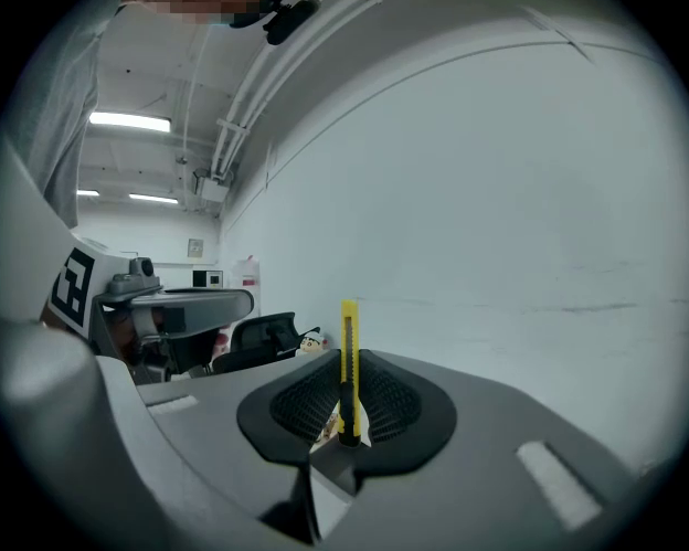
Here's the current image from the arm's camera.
For the slim yellow utility knife near column 348, row 360 and the point at column 470, row 250, whose distance to the camera is larger? -> The point at column 470, row 250
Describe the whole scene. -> A wide-angle view looks out over a grey gripper whose black fingertips hold a yellow utility knife, with a large, lightly scuffed white wall on the right. On the left are another grey device with a black-and-white square marker, a black mesh chair and a small plush-like figure. Overhead, the white ceiling has bright strip lights and pipes.
Is the point at column 273, row 262 more than 70 centimetres from where the picture was taken? (Y/N) -> Y
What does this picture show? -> A gripper with black, textured fingertips holds a slim yellow utility knife upright in front of a plain white wall.
